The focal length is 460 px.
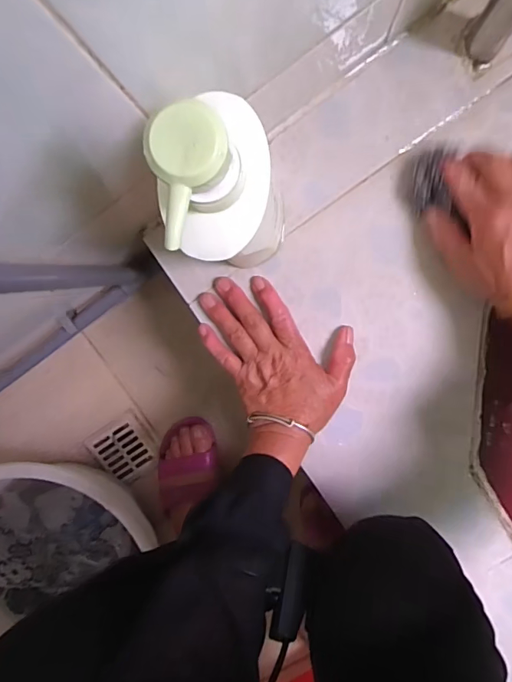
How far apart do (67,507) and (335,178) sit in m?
0.561

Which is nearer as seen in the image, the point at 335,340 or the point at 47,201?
the point at 47,201

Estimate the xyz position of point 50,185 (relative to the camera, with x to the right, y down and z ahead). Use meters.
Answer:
(-0.123, -0.093, 0.274)

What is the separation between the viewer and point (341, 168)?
42.8 cm

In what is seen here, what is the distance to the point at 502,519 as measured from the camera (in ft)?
1.542

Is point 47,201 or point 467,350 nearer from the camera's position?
point 47,201

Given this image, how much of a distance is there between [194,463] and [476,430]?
37.7 cm

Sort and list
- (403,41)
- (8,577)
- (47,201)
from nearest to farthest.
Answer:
(47,201) < (403,41) < (8,577)

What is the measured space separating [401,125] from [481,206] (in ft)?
0.369

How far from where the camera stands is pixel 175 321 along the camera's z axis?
0.659 m

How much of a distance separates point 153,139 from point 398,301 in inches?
12.89

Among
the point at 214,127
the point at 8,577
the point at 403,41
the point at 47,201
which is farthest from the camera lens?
the point at 8,577

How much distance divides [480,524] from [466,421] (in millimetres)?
111

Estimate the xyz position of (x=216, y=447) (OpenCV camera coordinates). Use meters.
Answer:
(-0.058, 0.157, 0.674)

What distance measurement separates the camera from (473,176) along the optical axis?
38.1cm

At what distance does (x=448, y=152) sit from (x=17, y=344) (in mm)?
520

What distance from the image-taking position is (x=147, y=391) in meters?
0.668

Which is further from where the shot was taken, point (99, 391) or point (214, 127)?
point (99, 391)

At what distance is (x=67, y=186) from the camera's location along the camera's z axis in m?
0.287

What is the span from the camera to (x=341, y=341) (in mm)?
439

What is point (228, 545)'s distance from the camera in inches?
12.99

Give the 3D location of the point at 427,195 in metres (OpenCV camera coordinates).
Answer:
(0.152, -0.129, 0.404)

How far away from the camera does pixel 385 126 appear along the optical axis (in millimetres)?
420
